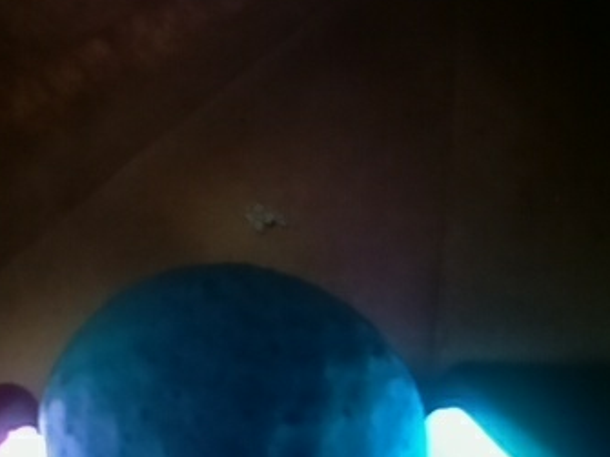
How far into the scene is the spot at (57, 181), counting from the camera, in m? It's roughly 0.079 metres from the lens.
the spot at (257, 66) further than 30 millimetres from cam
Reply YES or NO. YES
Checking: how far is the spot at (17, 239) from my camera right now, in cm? That's 8.0 centimetres.
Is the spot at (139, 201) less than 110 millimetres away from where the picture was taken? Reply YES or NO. YES
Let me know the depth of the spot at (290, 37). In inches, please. 3.3 inches or so.
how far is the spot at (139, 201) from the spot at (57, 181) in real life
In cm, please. That's roughly 1.2 centimetres.
